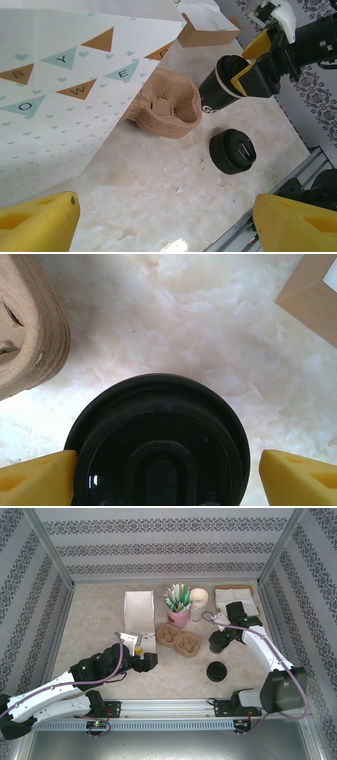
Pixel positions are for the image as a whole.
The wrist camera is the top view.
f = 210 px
The distance from the fingertips to the carrier at 165,107 is 27 cm.
